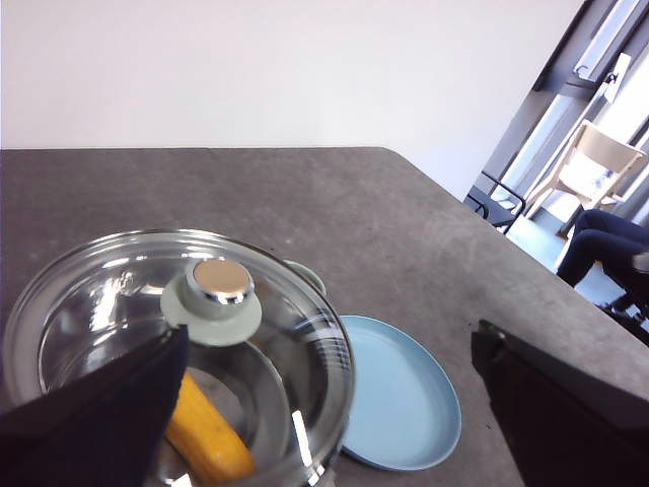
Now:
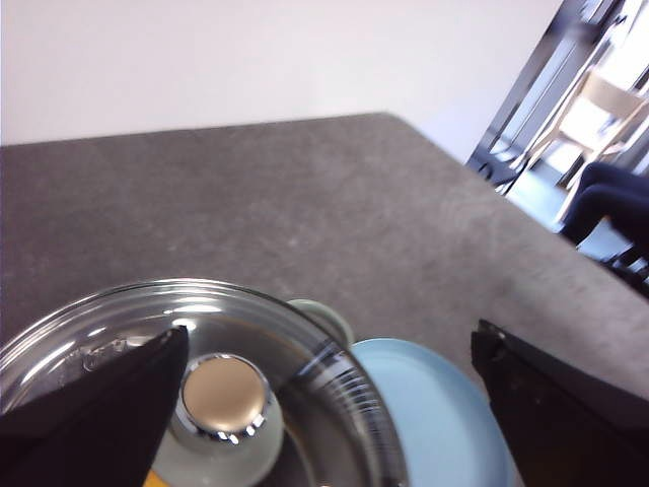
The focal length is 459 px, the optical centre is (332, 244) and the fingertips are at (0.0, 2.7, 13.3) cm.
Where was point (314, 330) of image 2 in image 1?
[294, 279]
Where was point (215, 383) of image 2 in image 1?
[216, 273]
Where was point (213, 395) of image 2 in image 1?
[214, 279]
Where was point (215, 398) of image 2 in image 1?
[215, 281]
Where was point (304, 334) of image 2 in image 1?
[287, 282]
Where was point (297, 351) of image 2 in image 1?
[278, 294]
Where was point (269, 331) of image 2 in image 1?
[257, 277]
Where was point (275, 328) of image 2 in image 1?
[262, 275]
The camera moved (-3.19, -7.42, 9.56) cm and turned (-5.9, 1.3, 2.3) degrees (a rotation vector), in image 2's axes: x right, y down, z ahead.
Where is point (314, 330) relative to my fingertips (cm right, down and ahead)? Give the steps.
Match in image 1: (294, 279)
Lens distortion: small
Corrected for the turn = (294, 279) rotated by (5.9, -1.3, -2.3) degrees = (284, 233)
Shift in y = 233 − 330 = -97 px
Pixels from centre = 233 − 244 = -11 px
Depth = (focal length × move down − pixels from centre × move ahead) / shift = (459 × (-7.42) − (-11) × 9.56) / (-97) = (-3405.78 − (-105.16)) / (-97) = -3300.62 / (-97) = 34.0 cm
Right of the camera = (x − centre x) × depth / focal length = (314 − 332) × 34.0 / 459 = -1.3 cm
Down from the camera = (y − centre y) × depth / focal length = (330 − 244) × 34.0 / 459 = 6.4 cm
Offset = (right, down, depth) − fingertips = (-1.3, 6.4, 34.0) − (0.0, 2.7, 13.3) = (-1.3, 3.7, 20.7) cm
Between the fingers? no
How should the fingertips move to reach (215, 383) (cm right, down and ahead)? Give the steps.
Match in image 1: (216, 273)
Lens distortion: small
Corrected for the turn = (216, 273) rotated by (5.9, -1.3, -2.3) degrees = (205, 231)
Shift in y = 231 − 383 = -152 px
Pixels from centre = 231 − 244 = -13 px
Depth = (focal length × move down − pixels from centre × move ahead) / shift = (459 × (-7.42) − (-13) × 9.56) / (-152) = (-3405.78 − (-124.28)) / (-152) = -3281.5 / (-152) = 21.6 cm
Right of the camera = (x − centre x) × depth / focal length = (215 − 332) × 21.6 / 459 = -5.5 cm
Down from the camera = (y − centre y) × depth / focal length = (383 − 244) × 21.6 / 459 = 6.5 cm
Offset = (right, down, depth) − fingertips = (-5.5, 6.5, 21.6) − (0.0, 2.7, 13.3) = (-5.5, 3.8, 8.3) cm
Between the fingers? no
